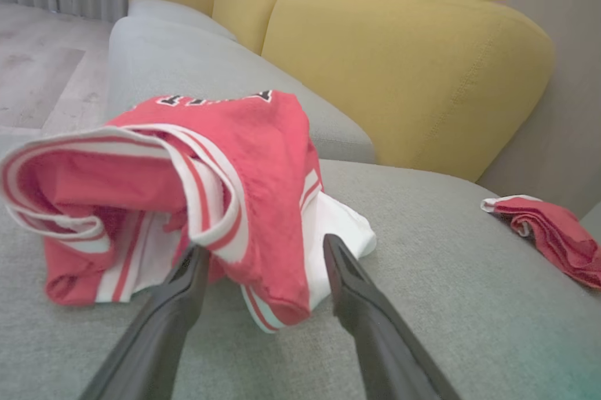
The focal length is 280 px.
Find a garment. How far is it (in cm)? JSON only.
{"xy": [196, 174], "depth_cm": 9.4}
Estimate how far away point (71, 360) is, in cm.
10.9
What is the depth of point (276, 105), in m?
0.200
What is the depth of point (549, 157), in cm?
63.4
